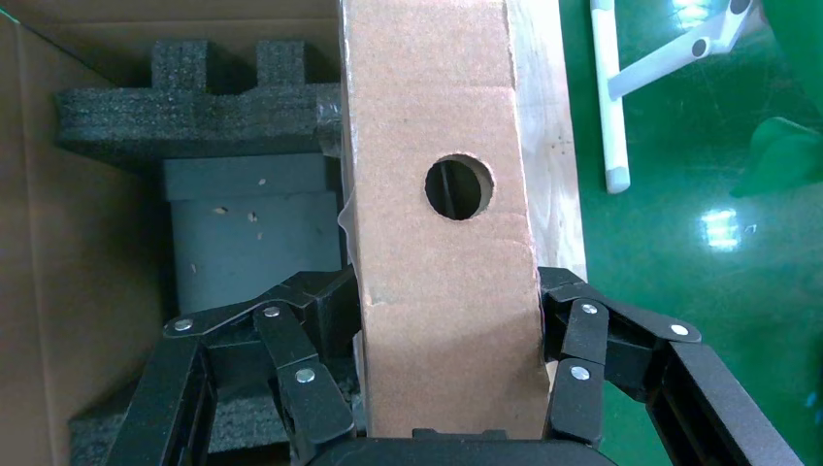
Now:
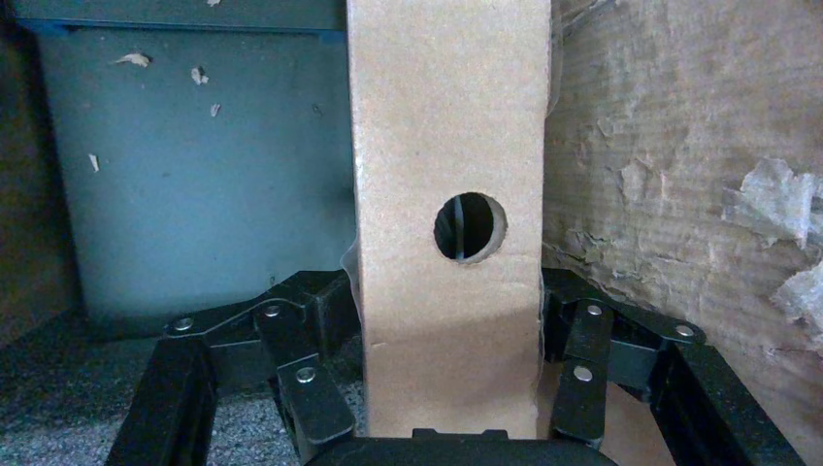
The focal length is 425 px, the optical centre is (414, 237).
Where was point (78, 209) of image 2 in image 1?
[183, 294]
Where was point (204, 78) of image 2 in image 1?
[255, 218]
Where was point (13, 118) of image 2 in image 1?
[156, 247]
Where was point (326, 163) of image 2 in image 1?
[325, 262]
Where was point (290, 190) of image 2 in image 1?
hidden
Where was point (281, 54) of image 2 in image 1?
[298, 202]
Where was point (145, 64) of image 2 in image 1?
[223, 213]
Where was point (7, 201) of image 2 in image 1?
[150, 292]
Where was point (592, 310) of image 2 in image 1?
on the gripper
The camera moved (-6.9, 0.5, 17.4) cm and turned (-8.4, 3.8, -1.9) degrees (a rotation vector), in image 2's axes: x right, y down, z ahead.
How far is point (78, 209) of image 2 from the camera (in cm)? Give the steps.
In image 1: (183, 294)
Lens distortion: small
Corrected for the turn = (183, 294) rotated by (8.4, -3.8, 1.9) degrees = (146, 224)
Parallax in x = 146 - 78 = 68 px
Pixels from centre = 146 - 414 = -268 px
Depth = (focal length * move right - pixels from centre * move ahead) / parallax = (425 * (-6.9) - (-268) * 17.4) / 68 = (-2932.5 - (-4663.2)) / 68 = 1730.7 / 68 = 25.5 cm
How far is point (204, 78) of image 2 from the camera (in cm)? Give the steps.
In image 1: (255, 218)
Lens distortion: small
Corrected for the turn = (255, 218) rotated by (8.4, -3.8, 1.9) degrees = (220, 147)
Parallax in y = 147 - 78 = 69 px
Pixels from centre = 147 - 237 = -90 px
Depth = (focal length * move down - pixels from centre * move ahead) / parallax = (425 * 0.5 - (-90) * 17.4) / 69 = (212.5 - (-1566)) / 69 = 1778.5 / 69 = 25.8 cm
